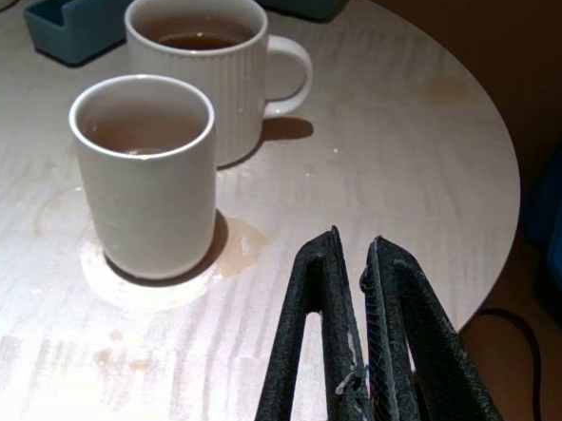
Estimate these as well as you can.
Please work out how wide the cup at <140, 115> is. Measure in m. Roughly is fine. Best guess: 0.07 m.
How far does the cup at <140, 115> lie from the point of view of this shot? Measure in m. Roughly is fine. Roughly 0.35 m from the viewpoint.
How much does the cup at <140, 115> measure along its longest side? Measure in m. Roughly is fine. About 0.12 m.
